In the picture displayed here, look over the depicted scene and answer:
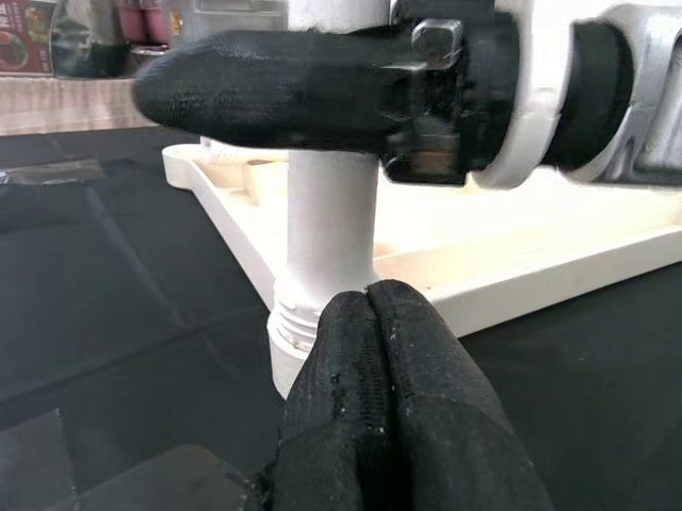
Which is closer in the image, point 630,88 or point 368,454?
point 368,454

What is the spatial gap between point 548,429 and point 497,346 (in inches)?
1.66

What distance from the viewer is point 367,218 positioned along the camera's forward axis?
135 mm

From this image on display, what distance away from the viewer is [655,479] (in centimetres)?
14.8

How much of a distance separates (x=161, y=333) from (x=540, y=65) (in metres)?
0.18

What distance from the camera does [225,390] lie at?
16.7 cm

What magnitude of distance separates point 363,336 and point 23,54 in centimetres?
79.1

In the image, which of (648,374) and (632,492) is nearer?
(632,492)

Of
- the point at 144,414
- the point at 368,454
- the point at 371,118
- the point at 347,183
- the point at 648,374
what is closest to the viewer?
the point at 368,454

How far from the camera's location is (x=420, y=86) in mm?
90

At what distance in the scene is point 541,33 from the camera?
9.1cm

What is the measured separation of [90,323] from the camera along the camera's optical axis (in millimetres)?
197

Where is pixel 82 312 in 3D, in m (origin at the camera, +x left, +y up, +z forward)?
(0.123, -0.025, 0.203)

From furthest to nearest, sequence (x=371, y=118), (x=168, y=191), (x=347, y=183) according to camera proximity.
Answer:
(x=168, y=191), (x=347, y=183), (x=371, y=118)

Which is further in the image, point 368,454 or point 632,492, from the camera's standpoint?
point 632,492

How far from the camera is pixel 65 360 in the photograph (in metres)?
0.17

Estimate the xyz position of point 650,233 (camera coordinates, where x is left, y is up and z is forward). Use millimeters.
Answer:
(-175, 15, 245)

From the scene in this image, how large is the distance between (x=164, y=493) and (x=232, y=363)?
60 mm

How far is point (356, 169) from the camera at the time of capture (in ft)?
0.40

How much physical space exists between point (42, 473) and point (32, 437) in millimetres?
17

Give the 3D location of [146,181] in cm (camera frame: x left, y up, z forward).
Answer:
(16.2, 6.5, 35.4)

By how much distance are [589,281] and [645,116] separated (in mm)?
154

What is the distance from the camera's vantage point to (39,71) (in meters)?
0.64
